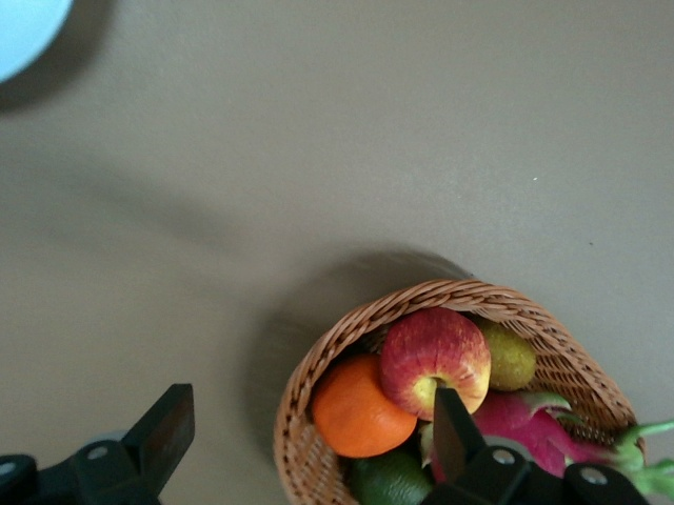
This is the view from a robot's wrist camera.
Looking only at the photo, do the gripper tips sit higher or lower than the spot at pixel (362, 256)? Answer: The gripper tips are lower in the photo.
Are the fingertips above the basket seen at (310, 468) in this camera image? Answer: Yes.
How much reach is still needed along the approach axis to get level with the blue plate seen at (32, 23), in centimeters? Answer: 9.4 cm in the pointing direction.
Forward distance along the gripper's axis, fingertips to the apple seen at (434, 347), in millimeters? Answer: That'd be 80 mm.
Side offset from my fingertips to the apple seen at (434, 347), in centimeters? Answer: From here, 6.6 cm to the right.
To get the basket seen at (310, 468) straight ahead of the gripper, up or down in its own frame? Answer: Move down.
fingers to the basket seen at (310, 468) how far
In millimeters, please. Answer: Something like 184 mm.
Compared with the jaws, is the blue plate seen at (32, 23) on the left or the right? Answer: I'd say left.
